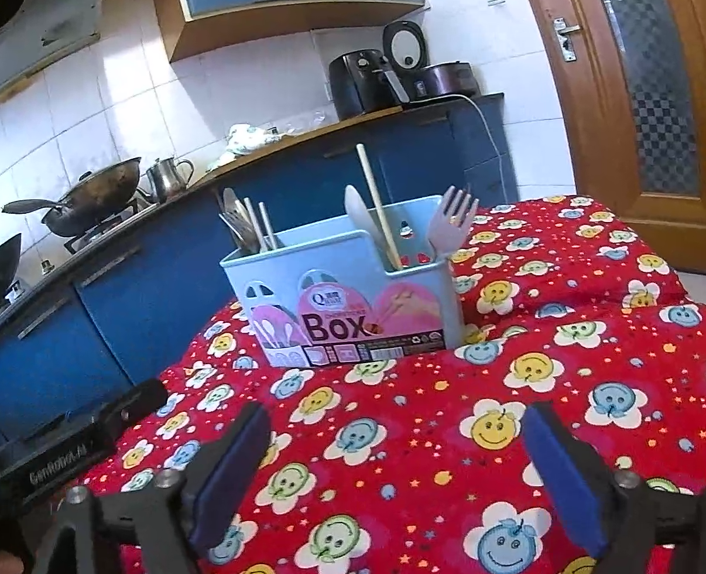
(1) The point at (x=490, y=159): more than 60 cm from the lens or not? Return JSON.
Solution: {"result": true}
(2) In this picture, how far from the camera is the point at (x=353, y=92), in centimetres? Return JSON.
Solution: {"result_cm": 116.6}
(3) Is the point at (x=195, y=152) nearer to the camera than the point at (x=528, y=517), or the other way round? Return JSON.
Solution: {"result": "point at (x=528, y=517)"}
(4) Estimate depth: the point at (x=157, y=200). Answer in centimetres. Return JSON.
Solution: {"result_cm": 102.3}
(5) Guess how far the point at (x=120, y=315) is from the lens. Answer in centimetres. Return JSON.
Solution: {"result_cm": 64.4}
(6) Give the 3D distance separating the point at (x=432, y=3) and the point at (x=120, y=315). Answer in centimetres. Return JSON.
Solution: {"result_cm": 171.8}
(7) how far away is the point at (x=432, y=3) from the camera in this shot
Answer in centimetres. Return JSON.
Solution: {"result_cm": 125.7}
